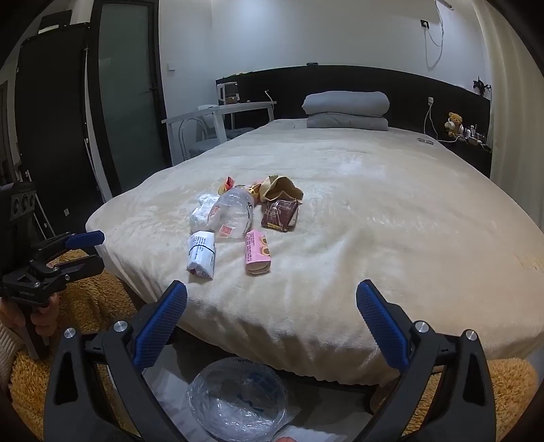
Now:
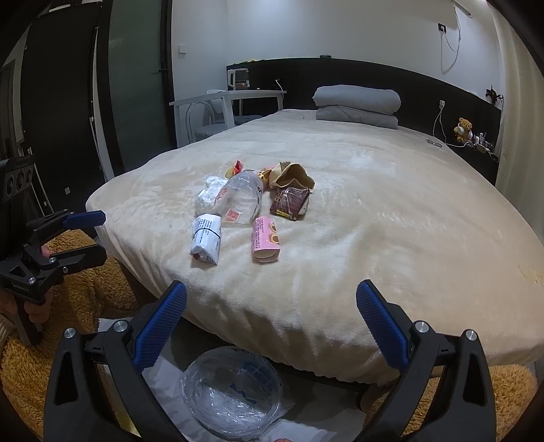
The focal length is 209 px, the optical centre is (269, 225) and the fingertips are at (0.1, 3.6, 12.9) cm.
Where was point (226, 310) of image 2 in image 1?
[224, 322]
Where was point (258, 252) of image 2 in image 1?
[250, 265]
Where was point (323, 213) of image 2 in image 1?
[312, 223]
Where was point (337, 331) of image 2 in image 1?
[329, 335]
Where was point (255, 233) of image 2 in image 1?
[247, 246]
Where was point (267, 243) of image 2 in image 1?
[258, 255]
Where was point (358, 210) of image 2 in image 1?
[347, 217]
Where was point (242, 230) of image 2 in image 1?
[235, 244]
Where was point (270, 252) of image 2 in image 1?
[262, 264]
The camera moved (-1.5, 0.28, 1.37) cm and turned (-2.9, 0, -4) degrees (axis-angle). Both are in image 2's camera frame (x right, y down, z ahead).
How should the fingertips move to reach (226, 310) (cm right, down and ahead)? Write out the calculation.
Match in image 1: (224, 322)
Lens distortion: small
With the camera's turn undone = (224, 322) rotated by (2.9, 0, 4) degrees = (219, 306)
Parallax in x = 219 - 226 = -7 px, too small to triangulate
Depth by eye: about 25.6 cm
Right of the camera: about -5.6 cm
Down from the camera: about 11.2 cm
Offset = (right, down, depth) - fingertips = (-5.6, 11.2, 25.6) - (0.1, 3.6, 12.9) = (-5.7, 7.6, 12.7) cm
Would the fingertips close on that exact spot? no
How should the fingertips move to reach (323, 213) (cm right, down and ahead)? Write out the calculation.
Match in image 1: (312, 223)
Lens distortion: small
With the camera's turn undone = (312, 223) rotated by (2.9, 0, 4) degrees = (312, 215)
Parallax in x = 312 - 323 = -11 px
Pixels from centre = 312 - 269 = 43 px
Depth = (focal length * move right - pixels from centre * move ahead) / parallax = (209 * (-1.5) - 43 * 1.37) / (-11) = (-313.5 - 58.91) / (-11) = -372.41 / (-11) = 33.9 cm
Right of the camera: about 9.0 cm
Down from the camera: about -2.0 cm
Offset = (right, down, depth) - fingertips = (9.0, -2.0, 33.9) - (0.1, 3.6, 12.9) = (8.9, -5.6, 21.0) cm
Would the fingertips close on that exact spot? no
